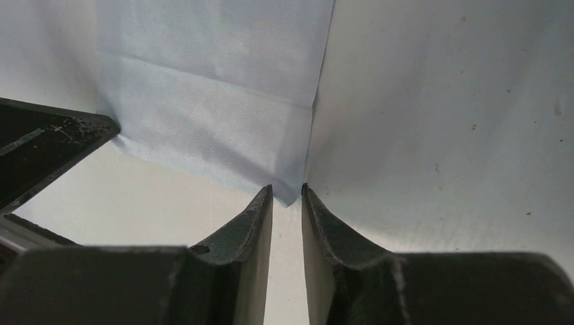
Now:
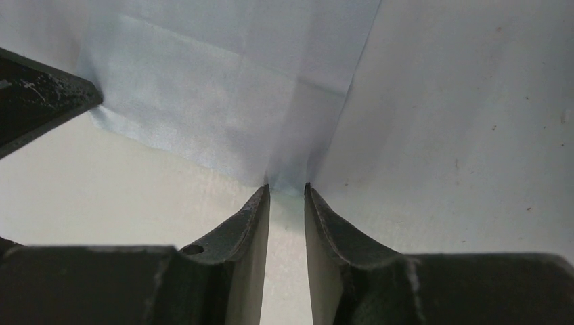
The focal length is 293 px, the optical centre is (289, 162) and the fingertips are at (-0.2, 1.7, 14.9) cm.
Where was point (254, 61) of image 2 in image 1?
[228, 84]
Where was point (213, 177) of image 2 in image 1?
[213, 190]
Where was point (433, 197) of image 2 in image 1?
[417, 203]
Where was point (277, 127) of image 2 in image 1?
[258, 143]
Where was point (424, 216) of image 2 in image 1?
[409, 222]
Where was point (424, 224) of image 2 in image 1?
[411, 230]
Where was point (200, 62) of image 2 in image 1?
[186, 90]
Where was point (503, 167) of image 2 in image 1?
[491, 169]
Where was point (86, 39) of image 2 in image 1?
[101, 81]
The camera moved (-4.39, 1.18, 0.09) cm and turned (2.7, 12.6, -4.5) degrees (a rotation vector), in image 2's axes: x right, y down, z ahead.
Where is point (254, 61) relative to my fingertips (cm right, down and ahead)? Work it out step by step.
Match in image 1: (228, 84)
Lens distortion: small
Corrected for the turn = (228, 84) rotated by (-2.7, -12.6, 4.5) degrees = (164, 86)
Parallax in x = 164 - 254 = -90 px
Pixels from centre = 164 - 289 = -125 px
Depth = (focal length * move right - pixels from centre * move ahead) / parallax = (293 * (-4.39) - (-125) * 0.09) / (-90) = (-1286.27 - (-11.25)) / (-90) = -1275.02 / (-90) = 14.2 cm
Right of the camera = (x - centre x) * depth / focal length = (254 - 289) * 14.2 / 293 = -1.7 cm
Down from the camera = (y - centre y) * depth / focal length = (61 - 162) * 14.2 / 293 = -4.9 cm
From the fingertips = (right, down, depth) - fingertips = (-1.7, -4.9, 14.2) - (-0.2, 1.7, 14.9) = (-1.5, -6.6, -0.7) cm
Would closing now pinch that exact spot? no
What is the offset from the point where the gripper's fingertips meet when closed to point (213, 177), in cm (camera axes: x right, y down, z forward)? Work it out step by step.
Match in image 1: (213, 190)
Lens distortion: small
Corrected for the turn = (213, 190) rotated by (-2.7, -12.6, 4.5) degrees = (135, 198)
Parallax in x = 135 - 213 = -78 px
Pixels from centre = 135 - 289 = -154 px
Depth = (focal length * move right - pixels from centre * move ahead) / parallax = (293 * (-4.39) - (-154) * 0.09) / (-78) = (-1286.27 - (-13.86)) / (-78) = -1272.41 / (-78) = 16.3 cm
Right of the camera = (x - centre x) * depth / focal length = (213 - 289) * 16.3 / 293 = -4.2 cm
Down from the camera = (y - centre y) * depth / focal length = (177 - 162) * 16.3 / 293 = 0.8 cm
From the fingertips = (right, down, depth) - fingertips = (-4.2, 0.8, 16.3) - (-0.2, 1.7, 14.9) = (-4.0, -0.9, 1.4) cm
Would closing now pinch that exact spot? no
